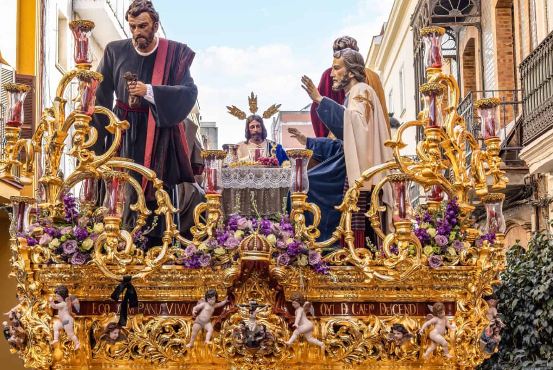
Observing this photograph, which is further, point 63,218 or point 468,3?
point 468,3

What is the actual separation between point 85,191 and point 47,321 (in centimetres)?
103

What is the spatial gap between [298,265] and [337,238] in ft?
1.08

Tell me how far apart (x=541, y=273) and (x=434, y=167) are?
2.37 m

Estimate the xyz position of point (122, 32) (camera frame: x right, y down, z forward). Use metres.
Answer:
(-2.53, -2.50, 14.06)

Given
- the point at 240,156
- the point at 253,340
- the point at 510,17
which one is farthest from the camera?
the point at 510,17

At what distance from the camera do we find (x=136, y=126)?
7239 mm

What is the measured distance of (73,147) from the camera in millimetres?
6276

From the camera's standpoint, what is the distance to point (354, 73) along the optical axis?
283 inches

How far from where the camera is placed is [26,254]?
6.10m

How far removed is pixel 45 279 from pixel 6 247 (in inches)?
278

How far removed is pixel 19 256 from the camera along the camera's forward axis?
6.11 m

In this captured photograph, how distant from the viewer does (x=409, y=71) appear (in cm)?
1981

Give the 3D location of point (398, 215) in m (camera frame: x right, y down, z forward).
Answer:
(0.85, 0.21, 6.06)

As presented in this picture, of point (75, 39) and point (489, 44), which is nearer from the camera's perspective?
point (75, 39)

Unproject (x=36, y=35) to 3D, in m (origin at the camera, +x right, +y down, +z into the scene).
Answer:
(-3.60, -2.24, 12.84)

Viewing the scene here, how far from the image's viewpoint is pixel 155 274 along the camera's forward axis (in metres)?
6.14

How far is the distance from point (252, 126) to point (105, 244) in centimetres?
173

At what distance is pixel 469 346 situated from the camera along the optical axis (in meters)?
6.13

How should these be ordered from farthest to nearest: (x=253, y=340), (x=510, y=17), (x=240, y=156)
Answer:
(x=510, y=17), (x=240, y=156), (x=253, y=340)

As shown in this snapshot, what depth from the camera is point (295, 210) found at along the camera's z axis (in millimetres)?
5994

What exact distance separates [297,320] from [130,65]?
275 cm

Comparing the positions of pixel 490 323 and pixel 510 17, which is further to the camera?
pixel 510 17
